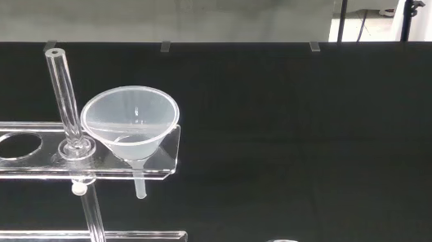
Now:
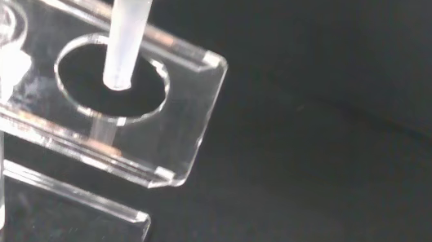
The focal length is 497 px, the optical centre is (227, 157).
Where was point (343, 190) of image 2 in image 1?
[304, 184]
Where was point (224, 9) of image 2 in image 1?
[199, 107]
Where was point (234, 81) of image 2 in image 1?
[217, 145]
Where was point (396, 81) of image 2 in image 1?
[326, 109]
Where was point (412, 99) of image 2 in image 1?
[340, 116]
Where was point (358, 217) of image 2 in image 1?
[318, 196]
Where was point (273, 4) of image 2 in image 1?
[230, 92]
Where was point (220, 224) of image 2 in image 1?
[231, 225]
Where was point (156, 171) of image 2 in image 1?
[163, 176]
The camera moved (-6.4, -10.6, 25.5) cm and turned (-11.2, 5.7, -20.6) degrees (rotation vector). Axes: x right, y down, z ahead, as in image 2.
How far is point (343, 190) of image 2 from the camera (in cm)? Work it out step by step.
In image 1: (304, 184)
Lens distortion: small
With the camera's turn undone = (304, 184) rotated by (11.2, -5.7, 20.6) degrees = (258, 105)
Parallax in x = 258 - 343 = -85 px
Pixels from centre = 258 - 227 = 31 px
Depth = (focal length * move right - pixels from centre * move ahead) / parallax = (497 * (-6.4) - 31 * 25.5) / (-85) = (-3180.8 - 790.5) / (-85) = -3971.3 / (-85) = 46.7 cm
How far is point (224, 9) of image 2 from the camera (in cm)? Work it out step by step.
In image 1: (199, 107)
Lens distortion: small
With the camera's turn undone = (199, 107) rotated by (11.2, -5.7, 20.6) degrees = (186, -10)
Parallax in x = 186 - 224 = -38 px
Pixels from centre = 186 - 227 = -41 px
Depth = (focal length * move right - pixels from centre * move ahead) / parallax = (497 * (-6.4) - (-41) * 25.5) / (-38) = (-3180.8 - (-1045.5)) / (-38) = -2135.3 / (-38) = 56.2 cm
